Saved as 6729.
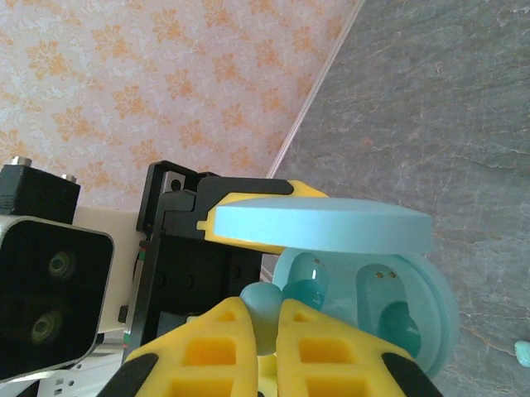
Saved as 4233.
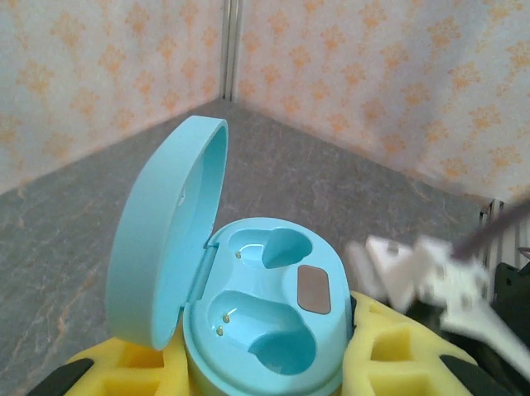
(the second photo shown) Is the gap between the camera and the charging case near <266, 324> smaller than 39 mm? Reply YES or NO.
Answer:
NO
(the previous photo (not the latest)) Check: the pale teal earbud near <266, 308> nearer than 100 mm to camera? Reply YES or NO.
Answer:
YES
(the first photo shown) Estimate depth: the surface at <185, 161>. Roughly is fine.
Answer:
about 640 mm
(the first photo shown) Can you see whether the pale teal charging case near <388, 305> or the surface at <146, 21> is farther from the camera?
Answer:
the surface at <146, 21>
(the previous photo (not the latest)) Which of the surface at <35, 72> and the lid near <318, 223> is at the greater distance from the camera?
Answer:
the surface at <35, 72>
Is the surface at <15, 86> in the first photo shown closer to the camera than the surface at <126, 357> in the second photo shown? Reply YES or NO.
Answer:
NO
